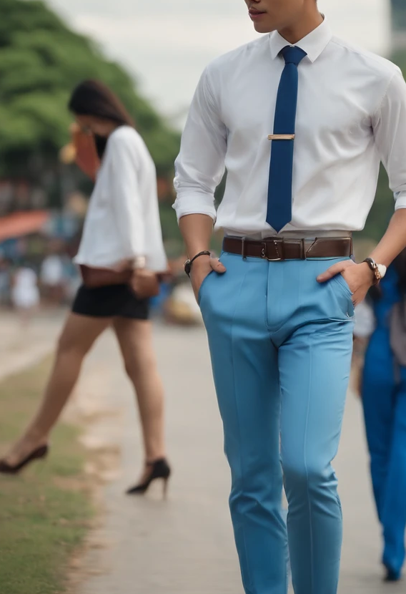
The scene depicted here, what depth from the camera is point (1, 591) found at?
4.82m

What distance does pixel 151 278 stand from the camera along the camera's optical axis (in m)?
6.92

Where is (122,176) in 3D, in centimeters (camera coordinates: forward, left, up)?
(696, 40, 60)

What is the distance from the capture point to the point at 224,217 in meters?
3.90

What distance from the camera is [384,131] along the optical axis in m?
3.87

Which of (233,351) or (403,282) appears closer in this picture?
(233,351)

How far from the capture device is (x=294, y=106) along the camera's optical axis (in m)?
3.76

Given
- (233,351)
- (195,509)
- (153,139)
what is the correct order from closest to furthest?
(233,351) → (195,509) → (153,139)

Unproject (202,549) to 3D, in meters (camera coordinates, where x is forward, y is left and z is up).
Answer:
(6.13, 0.00, -1.11)

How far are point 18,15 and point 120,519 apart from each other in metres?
44.9

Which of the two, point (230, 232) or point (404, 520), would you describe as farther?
point (404, 520)

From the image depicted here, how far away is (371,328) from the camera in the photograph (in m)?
6.22

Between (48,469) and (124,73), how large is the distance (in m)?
46.3

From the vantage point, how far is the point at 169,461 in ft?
30.0

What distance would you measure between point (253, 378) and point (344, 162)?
2.11 ft

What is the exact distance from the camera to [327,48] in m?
3.88

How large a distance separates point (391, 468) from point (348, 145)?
2.38 metres

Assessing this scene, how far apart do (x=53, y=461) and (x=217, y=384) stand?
4431 mm

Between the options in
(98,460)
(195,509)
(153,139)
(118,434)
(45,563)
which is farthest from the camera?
(153,139)

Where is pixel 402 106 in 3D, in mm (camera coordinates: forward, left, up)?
(3843, -554, 530)

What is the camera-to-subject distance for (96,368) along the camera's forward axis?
18.3m

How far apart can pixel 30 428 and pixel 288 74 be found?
12.3ft

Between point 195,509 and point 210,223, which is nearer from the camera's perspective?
point 210,223
